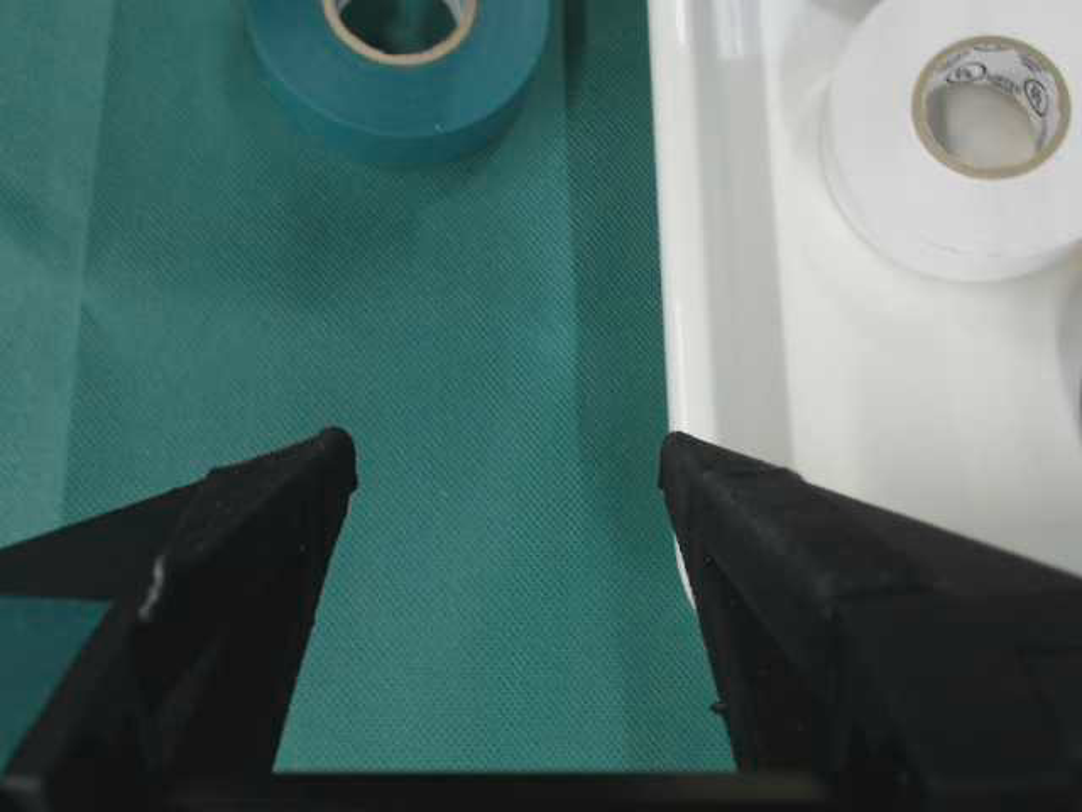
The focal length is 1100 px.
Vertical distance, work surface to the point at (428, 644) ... 0.0cm.
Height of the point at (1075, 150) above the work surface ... 3.8cm.
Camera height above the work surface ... 25.8cm.
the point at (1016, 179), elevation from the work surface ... 3.4cm.
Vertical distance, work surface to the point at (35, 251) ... 0.0cm.
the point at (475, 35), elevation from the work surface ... 1.8cm.
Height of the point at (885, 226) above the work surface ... 2.2cm.
